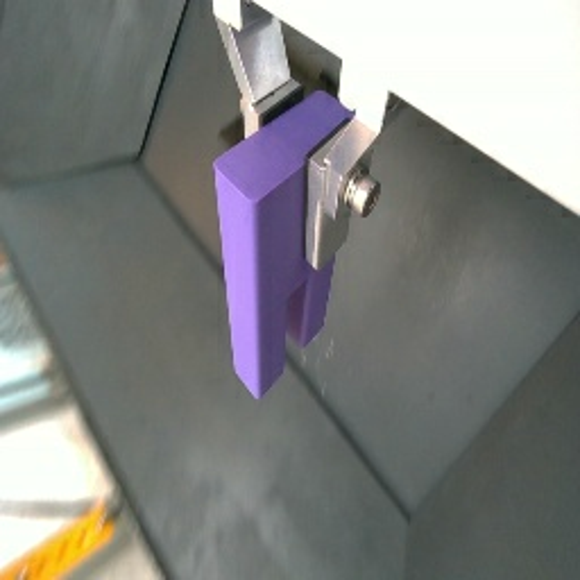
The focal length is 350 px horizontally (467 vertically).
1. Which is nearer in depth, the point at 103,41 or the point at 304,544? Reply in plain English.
The point at 304,544 is closer.
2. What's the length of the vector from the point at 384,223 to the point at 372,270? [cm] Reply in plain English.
Straight line: 3.9 centimetres.
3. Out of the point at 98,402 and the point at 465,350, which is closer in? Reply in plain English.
Looks like the point at 465,350.
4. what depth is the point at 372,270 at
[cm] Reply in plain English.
About 37.1 centimetres.
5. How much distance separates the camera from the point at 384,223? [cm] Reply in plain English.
36.2 centimetres or so.
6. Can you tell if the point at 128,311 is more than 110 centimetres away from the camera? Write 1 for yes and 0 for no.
0
